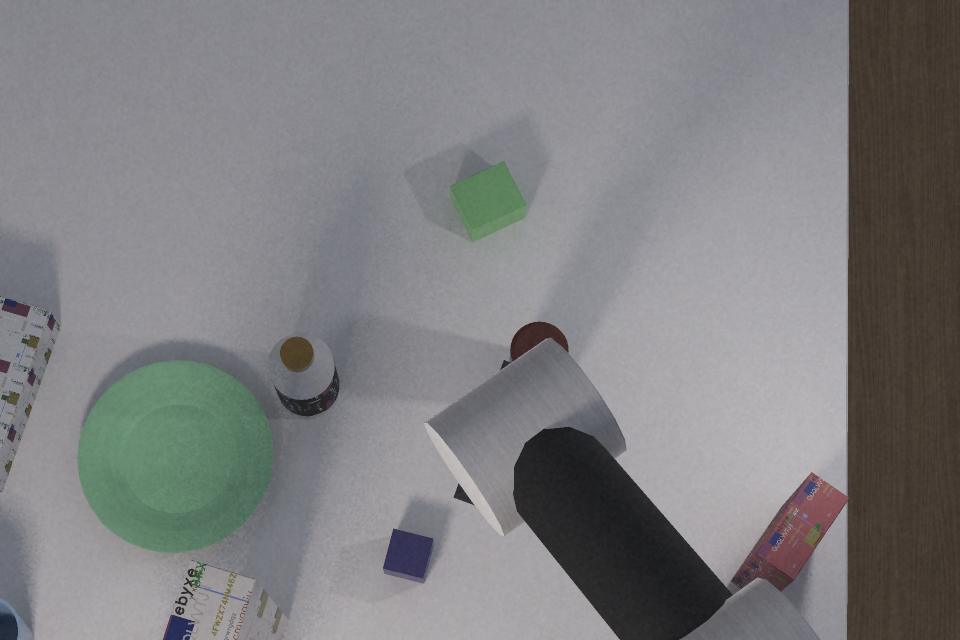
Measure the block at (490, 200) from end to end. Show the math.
Actual size ≈ 6.2 cm
Edge pixels: (459, 215), (517, 188)
Size in the image = √((517 − 459)² + (215 − 188)²) = 64 px
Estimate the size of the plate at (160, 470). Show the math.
Actual size ≈ 18.4 cm
Edge pixels: (106, 526), (244, 387)
Size in the image = √((244 − 106)² + (526 − 387)²) = 196 px
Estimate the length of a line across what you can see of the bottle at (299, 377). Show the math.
Actual size ≈ 5.7 cm
Edge pixels: (275, 387), (334, 364)
Size in the image = √((334 − 275)² + (387 − 364)²) = 63 px
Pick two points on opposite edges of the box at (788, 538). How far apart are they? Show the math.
Actual size ≈ 4.2 cm
Edge pixels: (769, 525), (810, 553)
Size in the image = √((810 − 769)² + (553 − 525)²) = 50 px
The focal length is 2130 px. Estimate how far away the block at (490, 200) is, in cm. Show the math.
Distance from the camera = focal length × actual size ÷ size in the image = 2130 × 6.2 ÷ 64 = 206.3 cm
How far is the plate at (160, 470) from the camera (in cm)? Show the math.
Distance from the camera = focal length × actual size ÷ size in the image = 2130 × 18.4 ÷ 196 = 200.0 cm
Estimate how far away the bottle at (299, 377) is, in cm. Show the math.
Distance from the camera = focal length × actual size ÷ size in the image = 2130 × 5.7 ÷ 63 = 192.7 cm
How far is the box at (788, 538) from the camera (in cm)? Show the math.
Distance from the camera = focal length × actual size ÷ size in the image = 2130 × 4.2 ÷ 50 = 178.9 cm
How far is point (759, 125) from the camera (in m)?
2.13
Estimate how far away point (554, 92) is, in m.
2.13
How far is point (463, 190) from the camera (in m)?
2.07
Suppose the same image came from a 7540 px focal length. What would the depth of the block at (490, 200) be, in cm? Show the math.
Distance from the camera = focal length × actual size ÷ size in the image = 7540 × 6.2 ÷ 64 = 730.4 cm
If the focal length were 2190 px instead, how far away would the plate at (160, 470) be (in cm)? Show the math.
Distance from the camera = focal length × actual size ÷ size in the image = 2190 × 18.4 ÷ 196 = 205.6 cm
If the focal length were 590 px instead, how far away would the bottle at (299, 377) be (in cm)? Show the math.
Distance from the camera = focal length × actual size ÷ size in the image = 590 × 5.7 ÷ 63 = 53.4 cm
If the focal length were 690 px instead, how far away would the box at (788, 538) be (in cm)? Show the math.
Distance from the camera = focal length × actual size ÷ size in the image = 690 × 4.2 ÷ 50 = 58.0 cm
